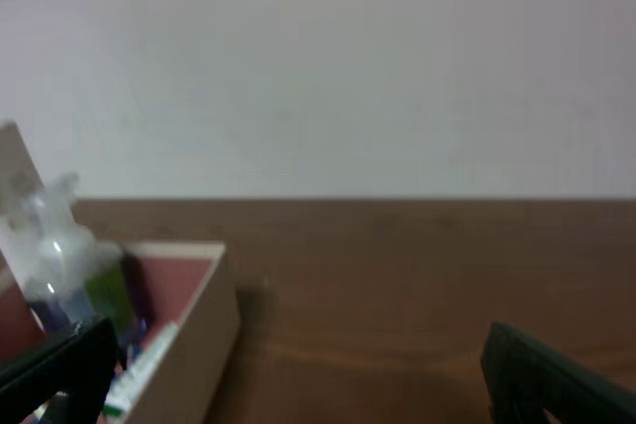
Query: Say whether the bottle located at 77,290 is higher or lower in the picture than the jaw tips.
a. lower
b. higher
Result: b
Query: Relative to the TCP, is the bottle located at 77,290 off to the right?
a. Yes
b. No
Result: b
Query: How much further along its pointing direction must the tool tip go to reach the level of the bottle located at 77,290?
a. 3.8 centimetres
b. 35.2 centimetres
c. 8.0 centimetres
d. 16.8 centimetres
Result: d
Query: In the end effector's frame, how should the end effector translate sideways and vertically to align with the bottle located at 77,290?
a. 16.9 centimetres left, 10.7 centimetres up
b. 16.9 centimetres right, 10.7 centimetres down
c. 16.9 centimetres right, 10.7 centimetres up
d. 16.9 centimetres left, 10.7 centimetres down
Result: d
